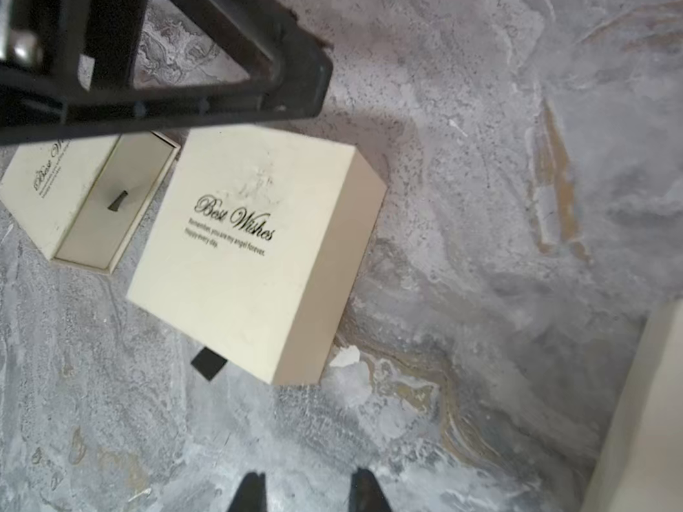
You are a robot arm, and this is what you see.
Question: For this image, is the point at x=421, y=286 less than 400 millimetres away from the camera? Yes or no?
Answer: yes

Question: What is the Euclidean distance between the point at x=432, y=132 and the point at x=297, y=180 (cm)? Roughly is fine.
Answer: roughly 6 centimetres

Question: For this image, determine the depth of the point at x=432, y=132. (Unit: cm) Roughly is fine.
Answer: roughly 17 centimetres

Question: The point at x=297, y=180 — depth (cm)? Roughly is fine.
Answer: roughly 15 centimetres

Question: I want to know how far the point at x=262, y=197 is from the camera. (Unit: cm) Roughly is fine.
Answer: roughly 16 centimetres

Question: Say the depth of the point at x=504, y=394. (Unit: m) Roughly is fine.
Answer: roughly 0.14 metres

